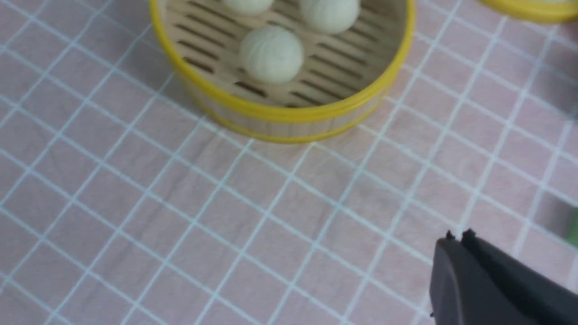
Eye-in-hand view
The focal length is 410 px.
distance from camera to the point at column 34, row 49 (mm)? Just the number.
429
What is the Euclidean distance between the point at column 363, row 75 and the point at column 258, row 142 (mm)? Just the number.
119
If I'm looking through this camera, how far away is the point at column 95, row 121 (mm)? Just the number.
403
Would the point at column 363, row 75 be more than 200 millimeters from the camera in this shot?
yes
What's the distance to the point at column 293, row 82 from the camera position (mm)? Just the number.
386
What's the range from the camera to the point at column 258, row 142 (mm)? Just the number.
396
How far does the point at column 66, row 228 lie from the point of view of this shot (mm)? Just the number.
368
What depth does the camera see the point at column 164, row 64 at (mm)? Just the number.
425
